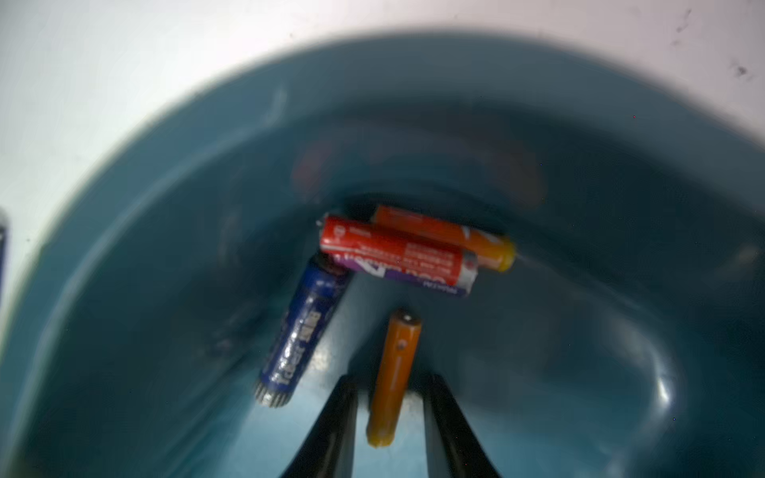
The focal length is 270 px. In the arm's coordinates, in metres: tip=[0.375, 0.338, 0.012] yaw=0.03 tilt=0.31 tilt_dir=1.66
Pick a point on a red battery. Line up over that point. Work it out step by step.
Red battery: at (394, 254)
Spot straight below the gripper: (384, 391)
Error right in the picture ≈ 0.002 m
Error up in the picture ≈ 0.049 m
Picture right, in the arm's axes = (cos(yaw), sin(yaw)) = (cos(0.03), sin(0.03)) = (1.000, 0.030)
Picture up, in the arm's axes = (-sin(yaw), cos(yaw)) = (-0.030, 1.000)
Move = error right * picture right + error up * picture up = 0.002 * (1.000, 0.030) + 0.049 * (-0.030, 1.000) = (0.001, 0.049) m
Target = tip + move = (0.375, 0.338) + (0.001, 0.049) = (0.376, 0.387) m
Distance to move = sqrt(0.001^2 + 0.049^2) = 0.049 m
Lined up before moving (within 0.02 m)? 0.049 >= 0.02, so no
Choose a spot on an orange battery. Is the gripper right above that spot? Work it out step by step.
Orange battery: at (405, 326)
Spot straight below the gripper: (384, 391)
Error right in the picture ≈ 0.007 m
Error up in the picture ≈ 0.026 m
Picture right, in the arm's axes = (cos(yaw), sin(yaw)) = (cos(0.03), sin(0.03)) = (1.000, 0.030)
Picture up, in the arm's axes = (-sin(yaw), cos(yaw)) = (-0.030, 1.000)
Move = error right * picture right + error up * picture up = 0.007 * (1.000, 0.030) + 0.026 * (-0.030, 1.000) = (0.006, 0.026) m
Target = tip + move = (0.375, 0.338) + (0.006, 0.026) = (0.381, 0.364) m
Distance to move = sqrt(0.006^2 + 0.026^2) = 0.027 m
Lined up (within 0.02 m)? 0.027 >= 0.02, so no
